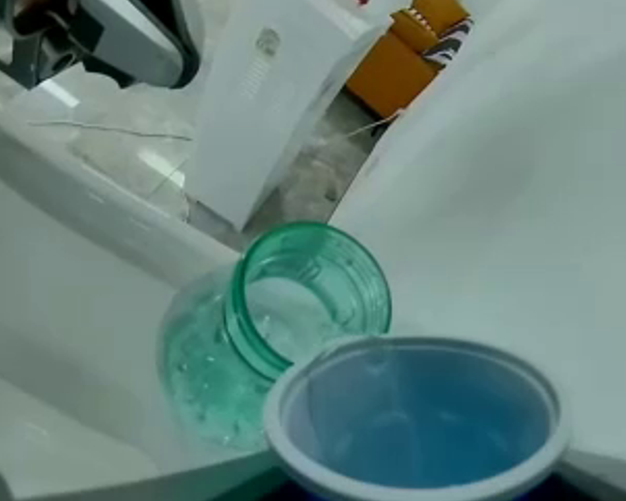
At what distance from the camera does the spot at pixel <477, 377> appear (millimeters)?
80
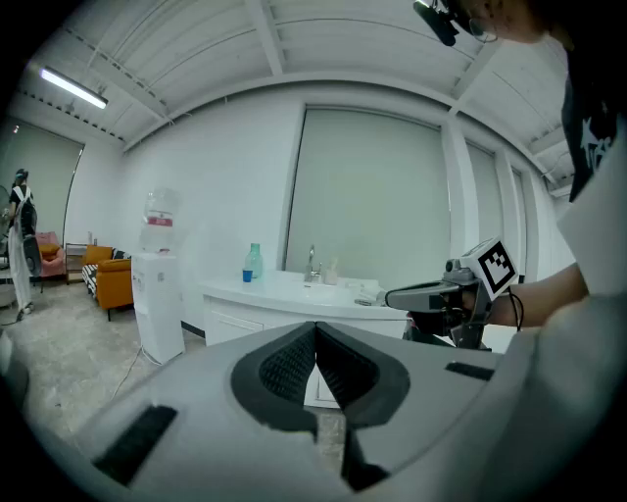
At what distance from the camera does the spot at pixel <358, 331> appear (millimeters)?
89
